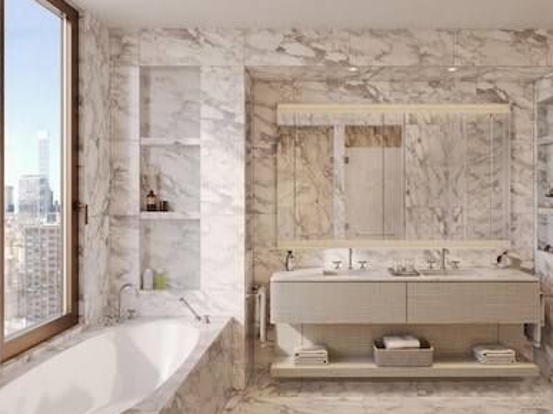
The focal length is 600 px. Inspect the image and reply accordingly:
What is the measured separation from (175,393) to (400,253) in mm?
2394

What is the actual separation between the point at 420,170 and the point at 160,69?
208cm

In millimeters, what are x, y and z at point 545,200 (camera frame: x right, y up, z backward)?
(2018, 47, -4336)

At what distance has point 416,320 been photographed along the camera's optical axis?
4093mm

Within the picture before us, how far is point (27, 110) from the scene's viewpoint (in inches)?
132

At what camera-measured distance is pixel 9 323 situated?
3.18 meters

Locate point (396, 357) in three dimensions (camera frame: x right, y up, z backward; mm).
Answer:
(841, -1053, -4151)

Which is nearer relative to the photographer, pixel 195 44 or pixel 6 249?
pixel 6 249

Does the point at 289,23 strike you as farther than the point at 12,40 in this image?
Yes

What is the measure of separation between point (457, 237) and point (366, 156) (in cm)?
94

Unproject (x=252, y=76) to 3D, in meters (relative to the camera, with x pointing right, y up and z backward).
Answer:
(-0.18, 0.98, -4.45)

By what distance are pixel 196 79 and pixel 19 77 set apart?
1.42 meters

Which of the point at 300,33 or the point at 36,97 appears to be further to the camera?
the point at 300,33

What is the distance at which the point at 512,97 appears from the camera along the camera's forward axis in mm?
4491

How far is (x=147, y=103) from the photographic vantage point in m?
4.45

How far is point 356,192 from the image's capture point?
453 centimetres

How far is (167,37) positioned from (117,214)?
4.23ft

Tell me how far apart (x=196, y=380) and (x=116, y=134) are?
196 centimetres

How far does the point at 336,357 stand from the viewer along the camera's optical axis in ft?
14.6

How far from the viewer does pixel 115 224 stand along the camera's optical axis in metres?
4.33

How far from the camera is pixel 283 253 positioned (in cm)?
466
